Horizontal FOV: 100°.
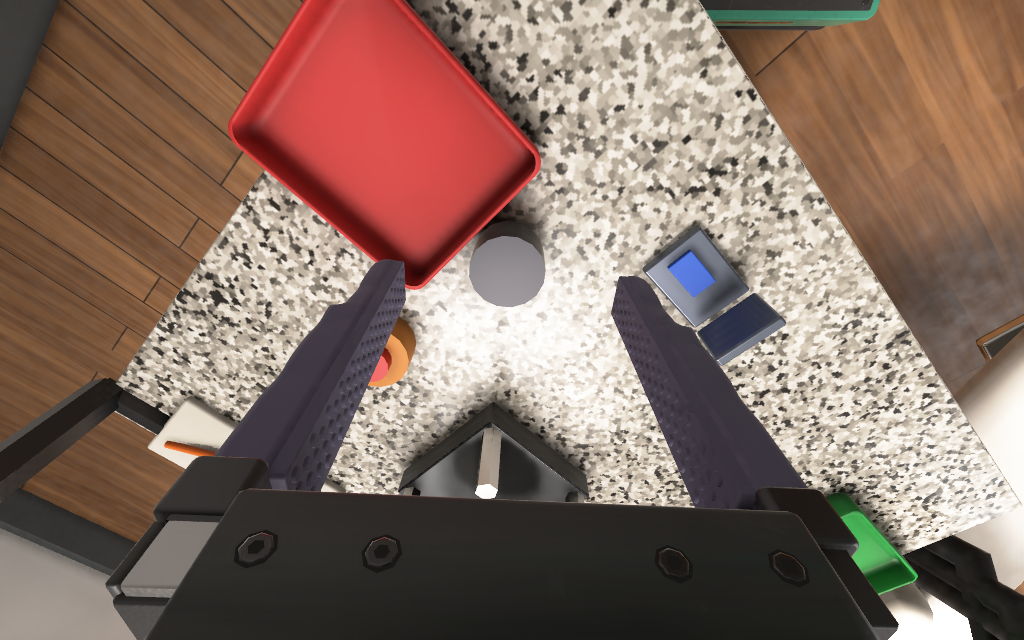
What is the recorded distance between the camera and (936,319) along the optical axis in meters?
1.333

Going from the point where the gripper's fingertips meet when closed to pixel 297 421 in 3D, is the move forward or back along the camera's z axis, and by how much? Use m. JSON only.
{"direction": "back", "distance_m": 0.082}

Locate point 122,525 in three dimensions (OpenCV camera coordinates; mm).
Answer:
(-1735, 915, 1926)

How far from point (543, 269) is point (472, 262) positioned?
4.4 centimetres

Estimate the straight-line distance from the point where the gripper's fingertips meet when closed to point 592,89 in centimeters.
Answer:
15.1

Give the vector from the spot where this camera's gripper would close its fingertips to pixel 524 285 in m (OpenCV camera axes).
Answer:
(0.008, -0.009, 0.105)

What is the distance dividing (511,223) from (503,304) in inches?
2.09

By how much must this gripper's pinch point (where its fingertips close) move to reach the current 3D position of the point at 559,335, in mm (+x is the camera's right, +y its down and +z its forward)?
(36, 24, 159)

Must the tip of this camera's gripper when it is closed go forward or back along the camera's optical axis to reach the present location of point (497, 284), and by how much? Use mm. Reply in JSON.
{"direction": "forward", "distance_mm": 105}

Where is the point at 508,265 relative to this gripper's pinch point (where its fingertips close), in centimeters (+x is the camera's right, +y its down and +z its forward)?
(-0.2, -2.1, 9.9)

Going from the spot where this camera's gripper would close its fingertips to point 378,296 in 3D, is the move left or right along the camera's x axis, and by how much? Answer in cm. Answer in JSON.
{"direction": "left", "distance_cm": 4.1}

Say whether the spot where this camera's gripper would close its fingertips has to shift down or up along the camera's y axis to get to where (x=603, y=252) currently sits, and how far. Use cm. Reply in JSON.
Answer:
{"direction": "up", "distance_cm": 3.4}

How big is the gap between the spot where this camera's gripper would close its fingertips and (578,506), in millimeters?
113

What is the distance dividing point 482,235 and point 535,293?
2.03 inches

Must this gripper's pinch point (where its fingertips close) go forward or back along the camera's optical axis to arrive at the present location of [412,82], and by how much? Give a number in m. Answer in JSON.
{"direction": "forward", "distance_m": 0.078}

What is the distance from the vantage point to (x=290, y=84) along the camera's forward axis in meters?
0.248

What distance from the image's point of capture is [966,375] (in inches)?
56.26

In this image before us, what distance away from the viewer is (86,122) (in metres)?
1.122

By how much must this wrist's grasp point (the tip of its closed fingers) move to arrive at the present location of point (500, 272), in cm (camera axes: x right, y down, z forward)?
(-0.7, -1.7, 10.1)

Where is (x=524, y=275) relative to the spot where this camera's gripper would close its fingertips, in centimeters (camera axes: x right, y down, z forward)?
(0.8, -1.5, 10.2)
